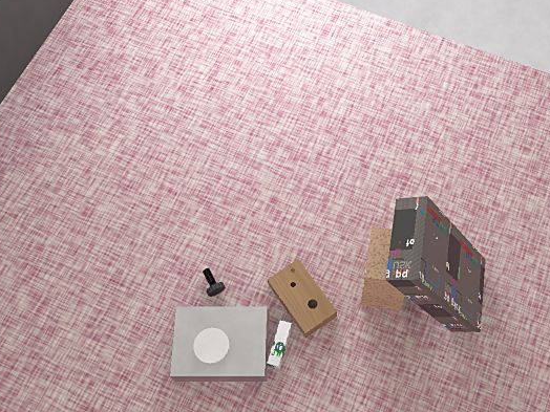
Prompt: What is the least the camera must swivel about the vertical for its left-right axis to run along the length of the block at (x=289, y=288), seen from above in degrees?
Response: 56°

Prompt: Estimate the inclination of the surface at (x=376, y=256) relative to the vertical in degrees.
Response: 90°

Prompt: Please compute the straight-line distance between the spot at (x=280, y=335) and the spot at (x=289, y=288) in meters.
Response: 0.060 metres

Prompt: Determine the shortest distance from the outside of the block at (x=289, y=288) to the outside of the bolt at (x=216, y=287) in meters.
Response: 0.054 metres

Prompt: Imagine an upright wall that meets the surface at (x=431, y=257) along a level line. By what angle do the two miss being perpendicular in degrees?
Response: 61°

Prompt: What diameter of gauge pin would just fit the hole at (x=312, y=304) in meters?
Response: 0.012 metres

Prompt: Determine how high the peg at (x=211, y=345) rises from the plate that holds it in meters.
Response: 0.006 metres

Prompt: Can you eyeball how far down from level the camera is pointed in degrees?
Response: 67°

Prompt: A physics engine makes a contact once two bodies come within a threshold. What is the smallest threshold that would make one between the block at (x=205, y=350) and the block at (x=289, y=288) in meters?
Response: 0.020 metres

